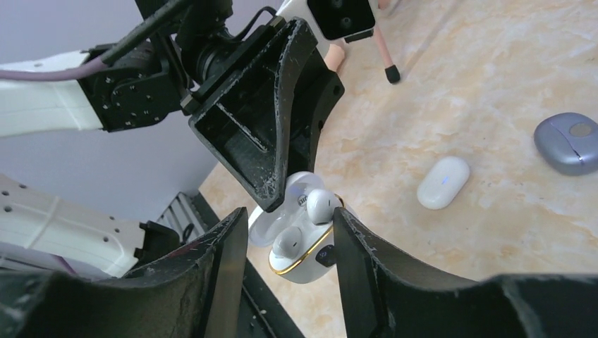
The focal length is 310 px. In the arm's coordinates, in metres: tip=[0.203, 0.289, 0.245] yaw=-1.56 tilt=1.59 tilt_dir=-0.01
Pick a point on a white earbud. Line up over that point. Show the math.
White earbud: at (322, 200)
Spot straight below the gripper: (312, 229)
Error right in the image ~ 0.011 m
Error up in the image ~ 0.009 m
Image right, in the arm's axes = (cos(yaw), sin(yaw)) = (cos(-1.56), sin(-1.56)) = (0.011, -1.000)
Image up, in the arm's axes = (-sin(yaw), cos(yaw)) = (1.000, 0.011)
Move = error right * image right + error up * image up = 0.011 * (0.011, -1.000) + 0.009 * (1.000, 0.011) = (0.009, -0.011) m
New position = tip + move = (0.203, 0.289) + (0.009, -0.011) = (0.212, 0.278) m
Length of the move = sqrt(0.009**2 + (-0.011)**2) = 0.014 m
Lined up before moving (within 0.02 m)? 0.014 < 0.02, so yes
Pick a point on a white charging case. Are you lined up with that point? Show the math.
White charging case: at (302, 269)
Spot straight below the gripper: (312, 229)
Error right in the image ~ -0.013 m
Error up in the image ~ -0.016 m
Image right, in the arm's axes = (cos(yaw), sin(yaw)) = (cos(-1.56), sin(-1.56)) = (0.011, -1.000)
Image up, in the arm's axes = (-sin(yaw), cos(yaw)) = (1.000, 0.011)
Move = error right * image right + error up * image up = -0.013 * (0.011, -1.000) + (-0.016) * (1.000, 0.011) = (-0.016, 0.013) m
New position = tip + move = (0.203, 0.289) + (-0.016, 0.013) = (0.187, 0.302) m
Length of the move = sqrt((-0.016)**2 + 0.013**2) = 0.021 m
Lined up (within 0.02 m)? 0.021 >= 0.02, so no
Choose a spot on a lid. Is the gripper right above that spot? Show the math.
Lid: at (269, 223)
Spot straight below the gripper: (312, 229)
Error right in the image ~ -0.022 m
Error up in the image ~ 0.006 m
Image right, in the arm's axes = (cos(yaw), sin(yaw)) = (cos(-1.56), sin(-1.56)) = (0.011, -1.000)
Image up, in the arm's axes = (-sin(yaw), cos(yaw)) = (1.000, 0.011)
Move = error right * image right + error up * image up = -0.022 * (0.011, -1.000) + 0.006 * (1.000, 0.011) = (0.006, 0.022) m
New position = tip + move = (0.203, 0.289) + (0.006, 0.022) = (0.209, 0.311) m
Length of the move = sqrt(0.006**2 + 0.022**2) = 0.023 m
Lined up (within 0.02 m)? 0.023 >= 0.02, so no
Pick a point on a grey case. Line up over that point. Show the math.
Grey case: at (565, 134)
Spot straight below the gripper: (312, 229)
Error right in the image ~ 0.167 m
Error up in the image ~ 0.124 m
Image right, in the arm's axes = (cos(yaw), sin(yaw)) = (cos(-1.56), sin(-1.56)) = (0.011, -1.000)
Image up, in the arm's axes = (-sin(yaw), cos(yaw)) = (1.000, 0.011)
Move = error right * image right + error up * image up = 0.167 * (0.011, -1.000) + 0.124 * (1.000, 0.011) = (0.126, -0.166) m
New position = tip + move = (0.203, 0.289) + (0.126, -0.166) = (0.329, 0.123) m
Length of the move = sqrt(0.126**2 + (-0.166)**2) = 0.208 m
Lined up before moving (within 0.02 m)? 0.208 >= 0.02, so no
